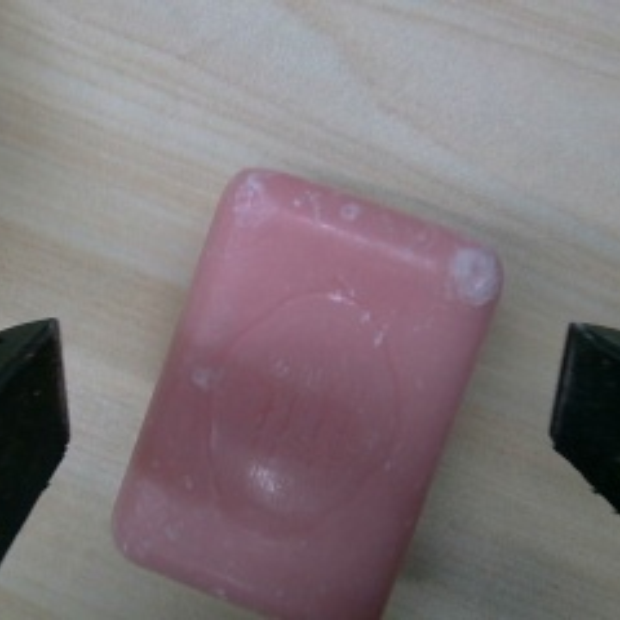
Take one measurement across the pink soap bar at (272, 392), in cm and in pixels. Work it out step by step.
Physical size ~ 5.1 cm
Opposite edges: (165, 355), (441, 451)
Size in pixels = sqrt((441 - 165)**2 + (451 - 355)**2) = 292 px
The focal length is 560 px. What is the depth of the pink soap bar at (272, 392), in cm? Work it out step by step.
Depth = focal length * physical size / size in pixels = 560 * 5.1 / 292 = 9.8 cm
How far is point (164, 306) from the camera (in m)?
0.128
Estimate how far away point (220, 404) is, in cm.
9.7
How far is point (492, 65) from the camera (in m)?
0.122
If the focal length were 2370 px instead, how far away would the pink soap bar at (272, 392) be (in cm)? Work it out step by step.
Depth = focal length * physical size / size in pixels = 2370 * 5.1 / 292 = 41.4 cm
